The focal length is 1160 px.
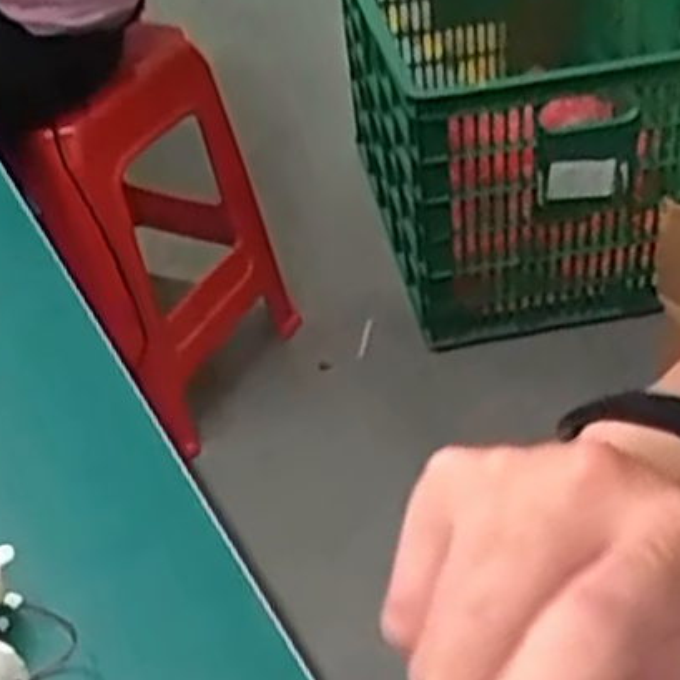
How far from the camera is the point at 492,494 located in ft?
0.862

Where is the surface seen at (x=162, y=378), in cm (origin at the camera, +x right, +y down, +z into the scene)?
(-23.4, 5.1, 153.4)

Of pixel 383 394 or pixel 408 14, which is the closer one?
pixel 383 394

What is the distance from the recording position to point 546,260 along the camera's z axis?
160.4cm

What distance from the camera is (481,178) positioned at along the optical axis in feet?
4.962

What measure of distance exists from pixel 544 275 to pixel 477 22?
0.629m

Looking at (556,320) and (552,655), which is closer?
(552,655)

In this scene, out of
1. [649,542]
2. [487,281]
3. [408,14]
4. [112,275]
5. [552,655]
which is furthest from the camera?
[408,14]

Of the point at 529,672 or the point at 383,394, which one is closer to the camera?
the point at 529,672

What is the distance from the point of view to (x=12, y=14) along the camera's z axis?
1209 mm

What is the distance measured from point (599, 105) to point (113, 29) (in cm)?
60.3

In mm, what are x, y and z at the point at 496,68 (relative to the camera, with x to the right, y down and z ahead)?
(283, -490, 2108)

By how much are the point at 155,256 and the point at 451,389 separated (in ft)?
1.603

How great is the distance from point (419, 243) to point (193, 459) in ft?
1.375

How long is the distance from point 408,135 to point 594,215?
0.914 ft

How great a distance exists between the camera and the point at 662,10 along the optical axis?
67.62 inches

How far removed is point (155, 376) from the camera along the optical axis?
1526 millimetres

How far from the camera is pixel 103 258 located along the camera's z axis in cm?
143.8

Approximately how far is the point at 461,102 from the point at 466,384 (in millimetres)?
452

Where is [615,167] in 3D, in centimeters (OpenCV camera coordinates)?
(35.9, -22.5, 150.9)

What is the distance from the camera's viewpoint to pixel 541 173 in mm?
1513

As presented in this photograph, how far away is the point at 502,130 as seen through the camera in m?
1.465

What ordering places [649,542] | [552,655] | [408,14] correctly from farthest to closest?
[408,14], [649,542], [552,655]
